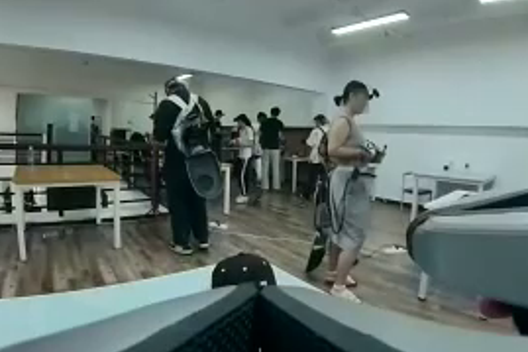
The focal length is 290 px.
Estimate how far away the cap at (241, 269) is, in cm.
79.6
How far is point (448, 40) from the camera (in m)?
4.332
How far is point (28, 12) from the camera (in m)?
2.826
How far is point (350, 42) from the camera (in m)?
5.746
